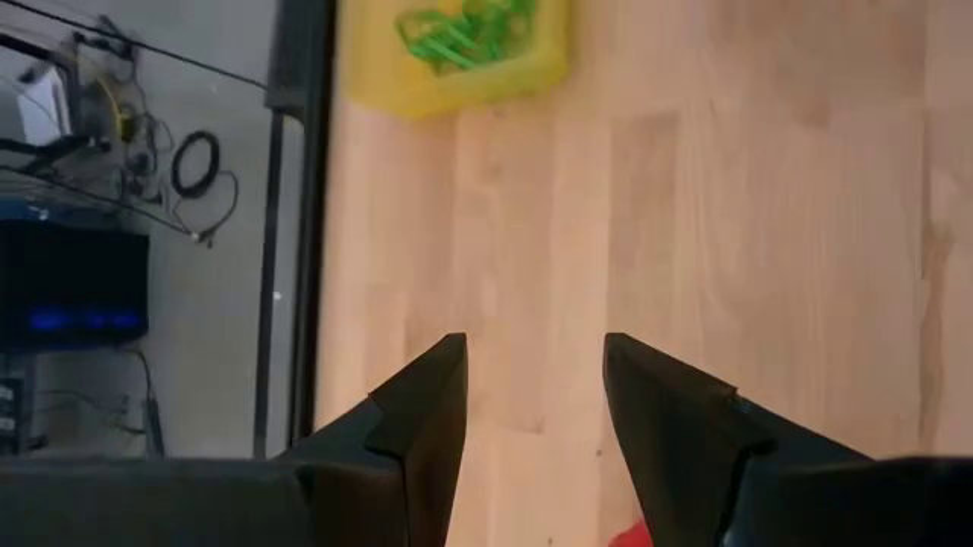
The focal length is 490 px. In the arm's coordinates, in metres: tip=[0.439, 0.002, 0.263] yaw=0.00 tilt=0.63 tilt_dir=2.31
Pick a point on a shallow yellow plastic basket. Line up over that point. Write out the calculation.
Shallow yellow plastic basket: pixel (532, 73)
Spot straight below the gripper: (672, 340)
Error right in the picture ≈ -0.091 m
Error up in the picture ≈ 0.204 m
Picture right, in the arm's axes = (cos(yaw), sin(yaw)) = (cos(0.00), sin(0.00)) = (1.000, 0.000)
Picture up, in the arm's axes = (-sin(yaw), cos(yaw)) = (0.000, 1.000)
Move = error right × picture right + error up × picture up = -0.091 × (1.000, 0.000) + 0.204 × (0.000, 1.000) = (-0.091, 0.204) m
Target = tip + move = (0.439, 0.002) + (-0.091, 0.204) = (0.348, 0.206) m
Length of the move = √((-0.091)² + 0.204²) = 0.223 m
Lined up before moving (within 0.02 m)? 0.223 ≥ 0.02, so no
